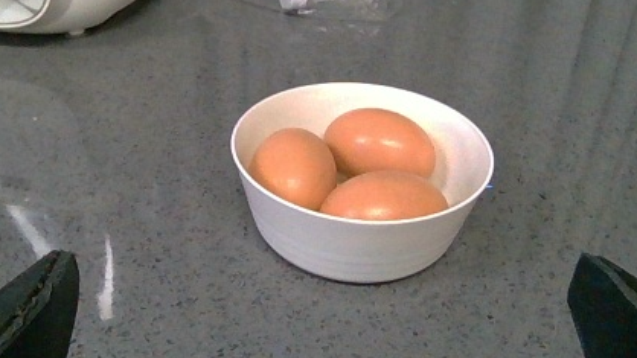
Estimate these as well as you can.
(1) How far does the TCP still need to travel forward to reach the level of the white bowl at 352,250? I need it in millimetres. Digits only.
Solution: 109
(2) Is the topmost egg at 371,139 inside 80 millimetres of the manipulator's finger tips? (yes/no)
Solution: no
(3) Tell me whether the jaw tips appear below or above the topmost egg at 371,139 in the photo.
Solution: below
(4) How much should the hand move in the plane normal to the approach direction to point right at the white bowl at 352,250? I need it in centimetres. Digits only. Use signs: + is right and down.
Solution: [2.6, 8.9]
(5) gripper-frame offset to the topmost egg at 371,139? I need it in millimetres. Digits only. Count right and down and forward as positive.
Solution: [43, 79, 178]
